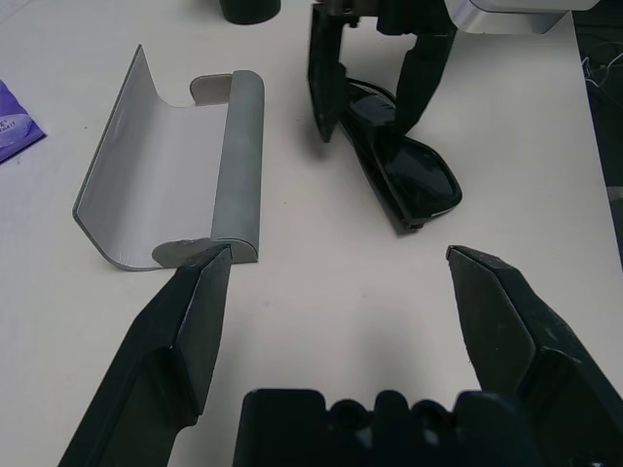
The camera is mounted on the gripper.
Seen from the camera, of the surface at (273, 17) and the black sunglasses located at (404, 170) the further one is the surface at (273, 17).
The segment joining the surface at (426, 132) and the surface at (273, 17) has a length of 21.8cm.
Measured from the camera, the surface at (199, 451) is 16.1cm away.
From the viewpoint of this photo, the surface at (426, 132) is 26.2cm away.
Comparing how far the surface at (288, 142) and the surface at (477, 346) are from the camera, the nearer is the surface at (477, 346).
